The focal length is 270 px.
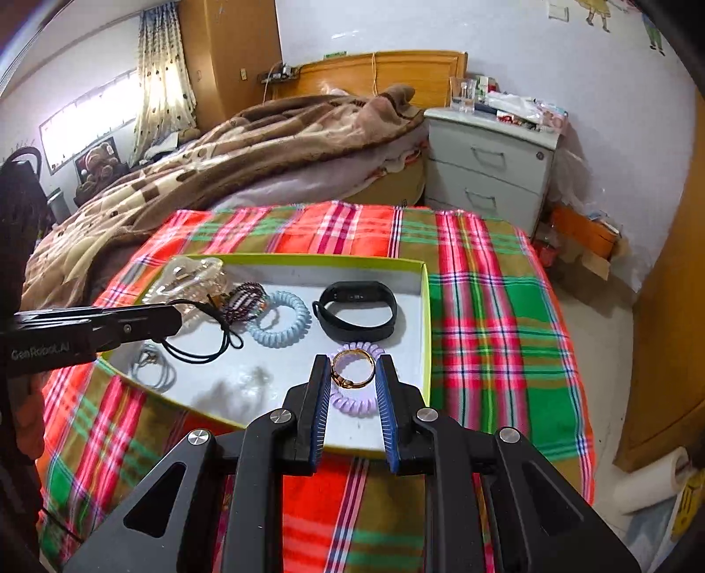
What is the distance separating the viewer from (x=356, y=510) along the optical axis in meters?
0.123

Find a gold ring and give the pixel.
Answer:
[352,368]

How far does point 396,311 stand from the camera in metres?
0.209

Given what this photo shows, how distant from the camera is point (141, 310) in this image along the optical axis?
12.4 centimetres

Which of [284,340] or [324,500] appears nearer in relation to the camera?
[324,500]

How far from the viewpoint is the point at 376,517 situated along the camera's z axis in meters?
0.119

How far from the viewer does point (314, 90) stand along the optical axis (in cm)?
134.9

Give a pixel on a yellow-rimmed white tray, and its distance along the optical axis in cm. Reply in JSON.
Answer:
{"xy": [425, 308], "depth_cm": 19.3}

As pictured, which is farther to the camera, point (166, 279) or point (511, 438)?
point (166, 279)

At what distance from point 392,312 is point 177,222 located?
400 millimetres

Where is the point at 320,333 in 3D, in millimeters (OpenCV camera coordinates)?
(-24, 30, 215)

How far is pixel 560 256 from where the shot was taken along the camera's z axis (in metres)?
0.781

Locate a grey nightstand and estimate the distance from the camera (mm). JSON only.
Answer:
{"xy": [489, 162], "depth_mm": 637}

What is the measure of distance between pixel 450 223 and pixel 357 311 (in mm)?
181

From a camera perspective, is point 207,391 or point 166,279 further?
point 166,279

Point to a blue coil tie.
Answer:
(279, 324)

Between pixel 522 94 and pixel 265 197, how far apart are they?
43.39 inches

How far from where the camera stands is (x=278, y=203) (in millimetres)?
552

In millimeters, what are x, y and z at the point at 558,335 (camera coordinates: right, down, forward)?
(184, 35, 186)

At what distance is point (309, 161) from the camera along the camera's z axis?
56.1 centimetres

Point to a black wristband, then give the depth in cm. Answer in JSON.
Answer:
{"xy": [357, 310], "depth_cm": 22.9}

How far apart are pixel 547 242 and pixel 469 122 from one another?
496 mm

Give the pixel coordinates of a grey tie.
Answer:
(154, 370)
